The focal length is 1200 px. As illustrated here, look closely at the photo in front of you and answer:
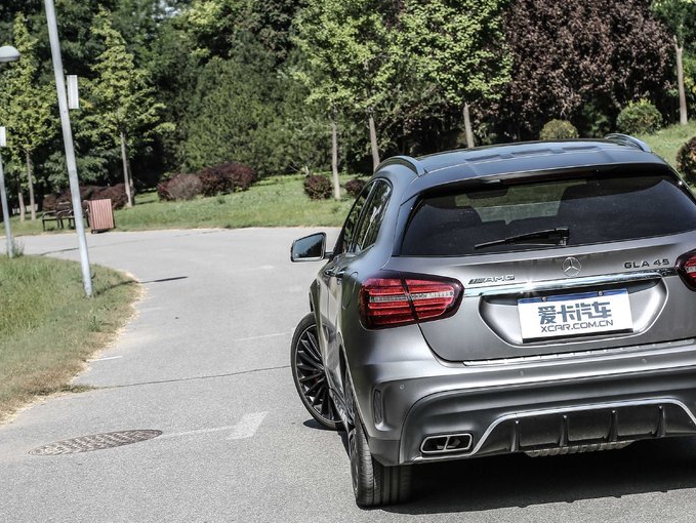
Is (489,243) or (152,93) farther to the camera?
(152,93)

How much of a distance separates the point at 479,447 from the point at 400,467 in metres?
0.61

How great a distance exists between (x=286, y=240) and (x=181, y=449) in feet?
70.1

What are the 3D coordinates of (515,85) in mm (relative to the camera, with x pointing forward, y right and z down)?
(55407, 7710, -8109)

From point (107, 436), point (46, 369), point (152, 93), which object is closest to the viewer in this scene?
point (107, 436)

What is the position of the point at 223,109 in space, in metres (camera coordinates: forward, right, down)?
(66.56, -6.84, -8.39)

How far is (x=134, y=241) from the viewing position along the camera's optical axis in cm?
3735

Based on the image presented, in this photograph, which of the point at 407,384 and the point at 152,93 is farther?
the point at 152,93

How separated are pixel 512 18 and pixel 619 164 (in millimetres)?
52281

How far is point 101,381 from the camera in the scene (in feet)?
37.2

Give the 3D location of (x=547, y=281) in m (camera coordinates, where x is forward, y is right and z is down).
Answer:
(4.98, 0.83, 0.08)

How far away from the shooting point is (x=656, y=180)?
17.5 feet

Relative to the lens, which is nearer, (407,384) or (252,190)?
(407,384)

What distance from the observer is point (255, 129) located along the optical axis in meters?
65.9

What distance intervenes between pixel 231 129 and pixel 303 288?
4917cm

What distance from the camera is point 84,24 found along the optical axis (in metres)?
73.4

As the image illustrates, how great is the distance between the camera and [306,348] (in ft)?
26.0

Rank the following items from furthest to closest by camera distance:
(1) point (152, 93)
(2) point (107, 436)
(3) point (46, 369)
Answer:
(1) point (152, 93)
(3) point (46, 369)
(2) point (107, 436)

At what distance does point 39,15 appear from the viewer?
7217cm

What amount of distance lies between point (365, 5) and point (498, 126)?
64.8ft

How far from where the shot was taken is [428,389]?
16.4 feet

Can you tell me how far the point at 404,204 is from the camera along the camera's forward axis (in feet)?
17.9

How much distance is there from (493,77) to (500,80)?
0.60m
